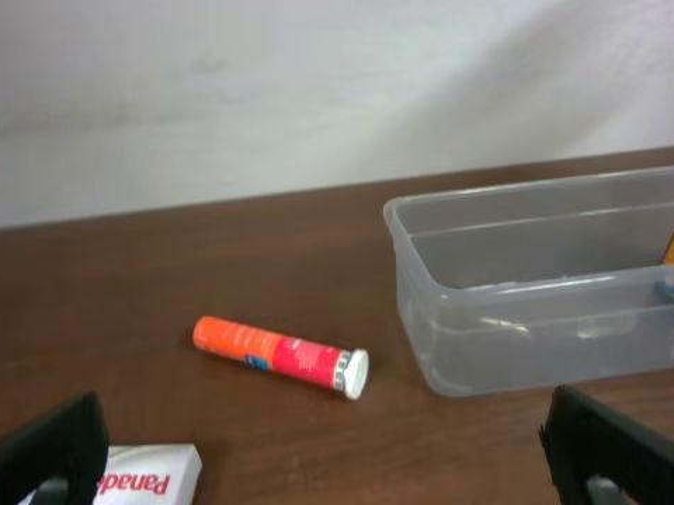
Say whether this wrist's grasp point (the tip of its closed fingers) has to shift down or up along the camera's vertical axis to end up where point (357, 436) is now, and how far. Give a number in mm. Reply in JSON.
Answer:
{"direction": "down", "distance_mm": 87}

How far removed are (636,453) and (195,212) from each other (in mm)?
588

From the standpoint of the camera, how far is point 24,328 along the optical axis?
414 millimetres

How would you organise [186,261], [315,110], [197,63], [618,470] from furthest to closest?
1. [315,110]
2. [197,63]
3. [186,261]
4. [618,470]

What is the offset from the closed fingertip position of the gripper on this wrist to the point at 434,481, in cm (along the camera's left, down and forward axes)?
(-6.0, 10.2, 17.4)

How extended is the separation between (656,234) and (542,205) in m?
0.116

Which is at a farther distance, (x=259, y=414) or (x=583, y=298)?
(x=259, y=414)

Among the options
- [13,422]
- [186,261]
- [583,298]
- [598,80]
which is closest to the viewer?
[583,298]

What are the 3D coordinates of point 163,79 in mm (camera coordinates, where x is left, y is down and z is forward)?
(208, -208, 542)

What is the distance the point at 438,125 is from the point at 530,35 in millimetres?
155

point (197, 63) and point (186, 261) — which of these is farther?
point (197, 63)

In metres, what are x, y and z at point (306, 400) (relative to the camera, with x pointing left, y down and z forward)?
(0.022, 0.106, 0.325)

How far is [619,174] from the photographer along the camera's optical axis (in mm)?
375

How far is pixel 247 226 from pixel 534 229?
0.325 meters

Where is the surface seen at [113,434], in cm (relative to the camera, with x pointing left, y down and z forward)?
(15.5, 12.6, 31.0)

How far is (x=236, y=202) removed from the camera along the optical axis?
621 mm

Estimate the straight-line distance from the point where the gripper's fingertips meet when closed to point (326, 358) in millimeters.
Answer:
230

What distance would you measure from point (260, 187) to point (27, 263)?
29.5 cm

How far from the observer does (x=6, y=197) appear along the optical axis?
1.910ft

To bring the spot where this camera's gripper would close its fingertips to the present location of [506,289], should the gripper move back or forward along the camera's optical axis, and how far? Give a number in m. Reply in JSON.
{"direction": "forward", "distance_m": 0.163}

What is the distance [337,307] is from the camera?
41.2 cm

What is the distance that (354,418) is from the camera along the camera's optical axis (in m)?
0.310

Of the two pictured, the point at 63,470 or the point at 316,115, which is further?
the point at 316,115

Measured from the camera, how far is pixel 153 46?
1.715ft

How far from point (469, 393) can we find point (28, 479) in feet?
0.940

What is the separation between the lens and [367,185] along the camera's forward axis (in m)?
0.640

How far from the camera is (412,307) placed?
1.087ft
